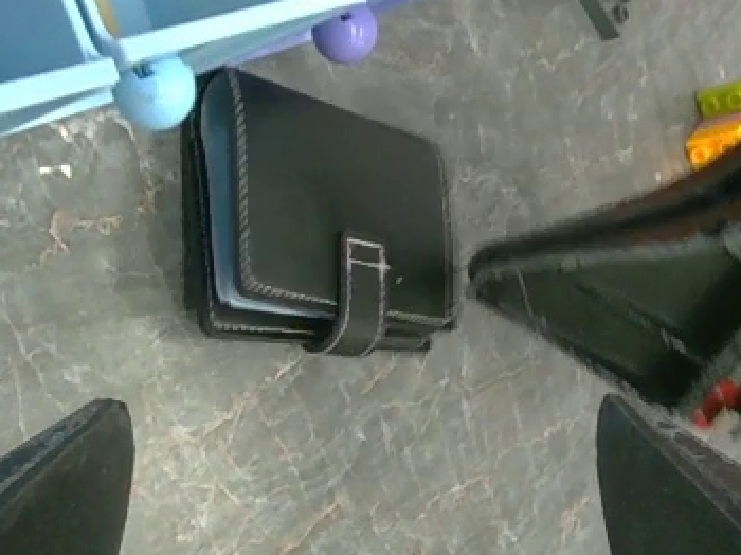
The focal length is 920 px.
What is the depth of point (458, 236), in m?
0.362
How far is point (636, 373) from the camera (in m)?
0.304
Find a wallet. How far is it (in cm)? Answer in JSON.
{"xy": [316, 202], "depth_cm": 27.2}
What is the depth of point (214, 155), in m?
0.253
